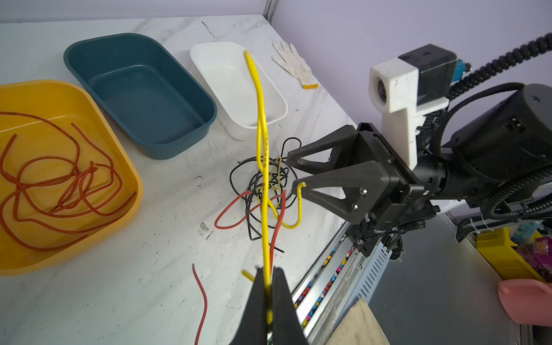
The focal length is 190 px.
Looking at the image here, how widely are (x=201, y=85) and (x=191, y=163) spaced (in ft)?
0.567

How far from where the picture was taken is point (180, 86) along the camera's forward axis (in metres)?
0.428

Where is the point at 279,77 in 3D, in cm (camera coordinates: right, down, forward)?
(2.7, -27.8, 62.7)

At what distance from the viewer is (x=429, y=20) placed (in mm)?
503

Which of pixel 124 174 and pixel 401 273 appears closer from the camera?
pixel 124 174

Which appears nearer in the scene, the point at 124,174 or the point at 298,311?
the point at 124,174

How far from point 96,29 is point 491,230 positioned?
115.9 cm

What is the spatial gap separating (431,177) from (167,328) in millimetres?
376

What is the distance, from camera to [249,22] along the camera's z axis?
0.702 meters

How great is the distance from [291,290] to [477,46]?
0.678m

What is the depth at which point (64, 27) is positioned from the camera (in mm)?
411

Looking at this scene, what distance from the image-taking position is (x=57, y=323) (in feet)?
0.778

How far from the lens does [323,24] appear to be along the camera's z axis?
68.6 centimetres

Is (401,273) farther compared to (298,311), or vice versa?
(401,273)

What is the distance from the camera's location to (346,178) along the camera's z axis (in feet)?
0.575

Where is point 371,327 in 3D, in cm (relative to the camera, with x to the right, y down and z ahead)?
(19.4, 28.5, 37.5)

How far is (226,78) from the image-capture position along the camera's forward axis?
0.527m
